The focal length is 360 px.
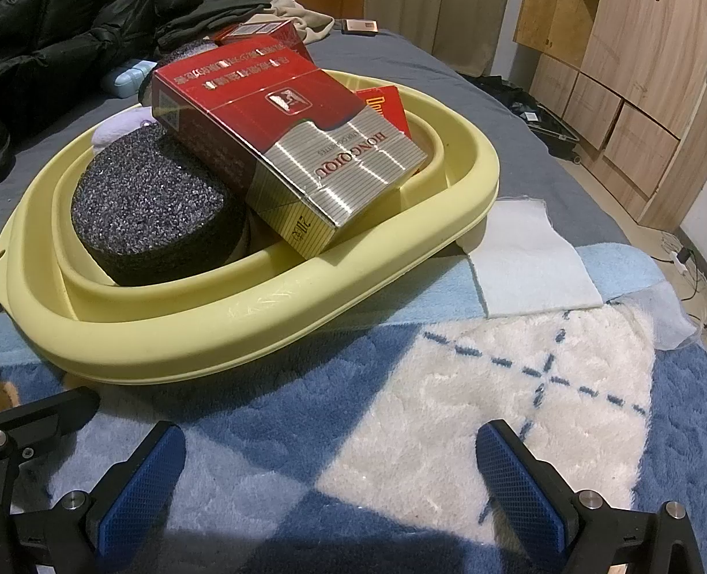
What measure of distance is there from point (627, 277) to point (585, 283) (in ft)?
0.092

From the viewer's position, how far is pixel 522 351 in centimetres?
14.4

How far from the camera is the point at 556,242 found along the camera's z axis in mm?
173

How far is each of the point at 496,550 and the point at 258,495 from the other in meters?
0.084

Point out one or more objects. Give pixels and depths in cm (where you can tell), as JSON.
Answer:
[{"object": "white cloth", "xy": [526, 264], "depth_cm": 16.5}, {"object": "round black sponge", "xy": [147, 206]}, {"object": "pale yellow basin", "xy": [267, 322]}, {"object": "big red-and-silver carton", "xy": [290, 148]}, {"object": "fluffy blue-and-white blanket", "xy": [526, 391], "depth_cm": 13.2}]

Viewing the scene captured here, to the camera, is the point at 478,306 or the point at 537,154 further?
the point at 537,154

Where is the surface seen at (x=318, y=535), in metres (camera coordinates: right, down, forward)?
(-0.010, 0.080, 0.094)

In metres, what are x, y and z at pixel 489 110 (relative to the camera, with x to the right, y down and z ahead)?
(0.132, -0.173, 0.296)

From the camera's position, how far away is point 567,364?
13.8 cm

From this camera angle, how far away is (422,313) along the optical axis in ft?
0.494

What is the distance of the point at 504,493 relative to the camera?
3.39 inches

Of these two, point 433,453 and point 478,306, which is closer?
point 433,453

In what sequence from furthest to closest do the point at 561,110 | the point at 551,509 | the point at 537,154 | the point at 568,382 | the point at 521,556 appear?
the point at 561,110 → the point at 537,154 → the point at 568,382 → the point at 521,556 → the point at 551,509

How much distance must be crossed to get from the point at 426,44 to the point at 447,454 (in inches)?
80.30

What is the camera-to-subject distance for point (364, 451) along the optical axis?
116mm

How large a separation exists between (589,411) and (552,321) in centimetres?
4.6

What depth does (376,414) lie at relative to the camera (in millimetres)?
125

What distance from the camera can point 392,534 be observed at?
0.096 m
